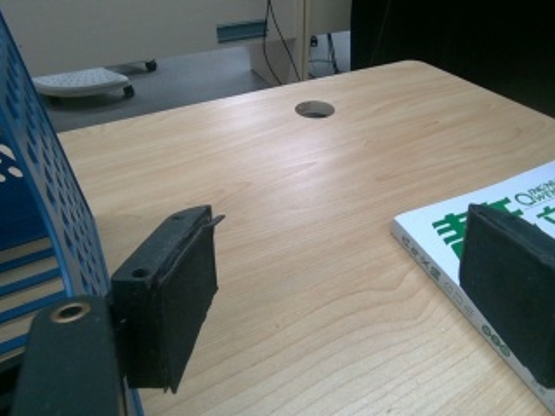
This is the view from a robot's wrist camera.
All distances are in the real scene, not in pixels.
The spot at pixel <330, 359> from the spot at pixel <337, 184>, distance?
About 0.172 m, straight-line.
which is nearer, the spot at pixel <337, 184> or the spot at pixel <410, 73>
The spot at pixel <337, 184>, by the look of it.
How far is the spot at pixel <330, 359> from where the picture was taken?
Its depth is about 0.219 m.
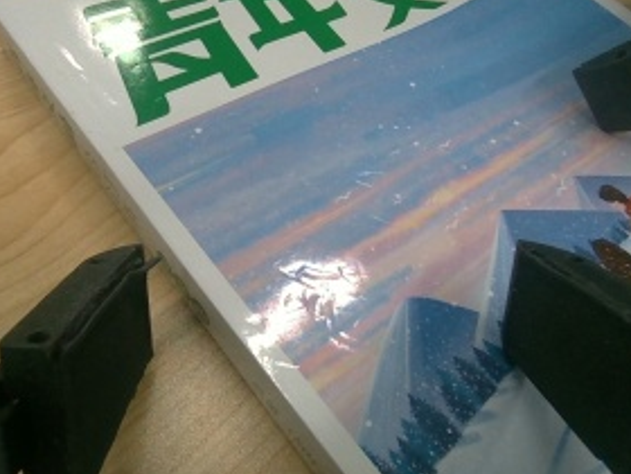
The spot at pixel <46, 278> from the spot at pixel <571, 400>, distance?
About 0.108 m, straight-line.
which is nearer, the spot at pixel <46, 278> or the spot at pixel <402, 84>
The spot at pixel <46, 278>, by the look of it.
How far is the spot at pixel <571, 400> from where the picture was taken?
Its depth is about 0.074 m.
